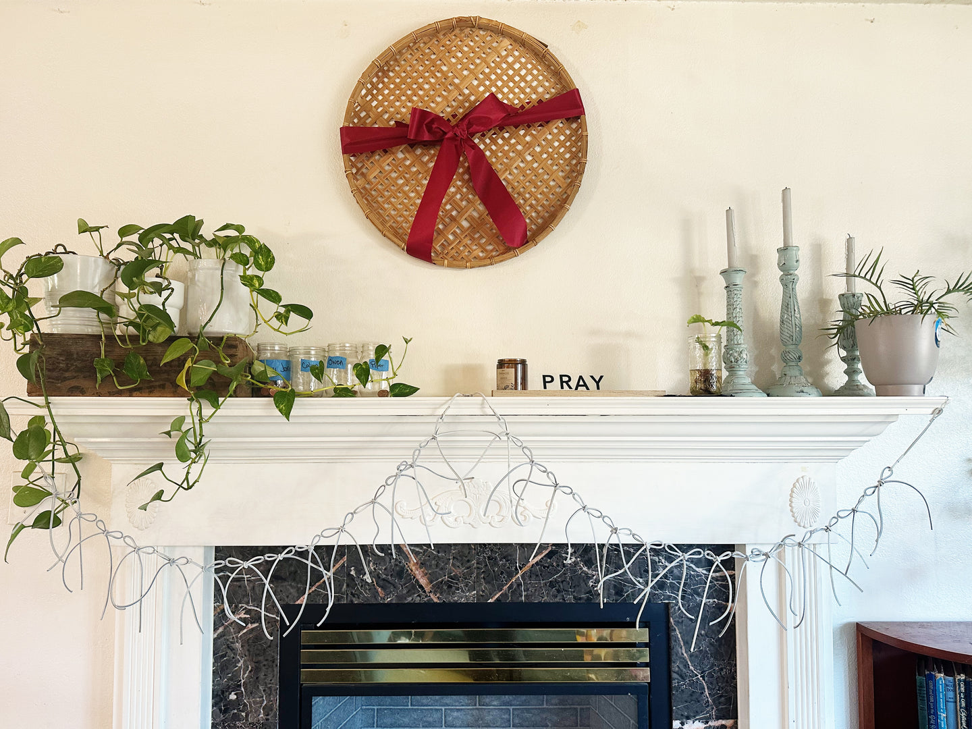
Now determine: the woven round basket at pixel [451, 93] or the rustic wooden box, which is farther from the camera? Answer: woven round basket
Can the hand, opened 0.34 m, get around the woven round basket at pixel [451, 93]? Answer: Nope
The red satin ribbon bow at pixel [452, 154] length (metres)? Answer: 0.53
